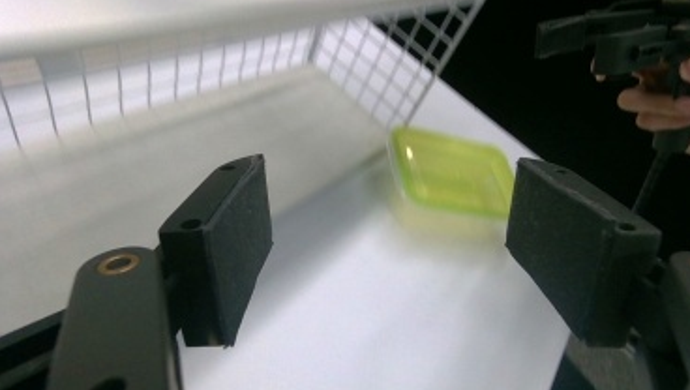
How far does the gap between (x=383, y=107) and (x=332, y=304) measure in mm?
306

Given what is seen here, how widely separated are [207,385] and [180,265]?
8.82 inches

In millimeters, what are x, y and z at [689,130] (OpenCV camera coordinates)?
(272, -51, 306)

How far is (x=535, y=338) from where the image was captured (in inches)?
15.04

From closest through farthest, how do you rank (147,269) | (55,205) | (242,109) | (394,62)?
(147,269) → (55,205) → (242,109) → (394,62)

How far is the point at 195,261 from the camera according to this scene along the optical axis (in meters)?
0.075

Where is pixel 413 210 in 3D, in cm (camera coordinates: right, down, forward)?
(7.5, 1.7, 43.8)

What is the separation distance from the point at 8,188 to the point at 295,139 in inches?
9.20

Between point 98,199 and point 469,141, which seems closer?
point 98,199

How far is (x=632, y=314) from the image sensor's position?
0.250 feet

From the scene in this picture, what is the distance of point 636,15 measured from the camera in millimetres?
280

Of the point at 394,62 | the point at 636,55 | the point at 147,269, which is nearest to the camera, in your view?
the point at 147,269

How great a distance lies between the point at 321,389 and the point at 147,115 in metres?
0.278

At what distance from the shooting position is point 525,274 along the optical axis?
0.435 meters

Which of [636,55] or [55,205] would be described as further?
[55,205]

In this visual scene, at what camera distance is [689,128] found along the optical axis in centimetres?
30.6

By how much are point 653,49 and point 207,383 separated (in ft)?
1.141

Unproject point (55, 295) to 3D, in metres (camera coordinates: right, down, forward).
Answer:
(-0.177, 0.062, 0.255)

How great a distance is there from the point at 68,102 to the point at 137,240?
152 mm

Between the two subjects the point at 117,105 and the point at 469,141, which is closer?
the point at 117,105

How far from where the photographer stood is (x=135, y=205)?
12.30 inches

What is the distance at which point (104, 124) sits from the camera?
0.349 meters

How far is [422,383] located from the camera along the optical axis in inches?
12.35
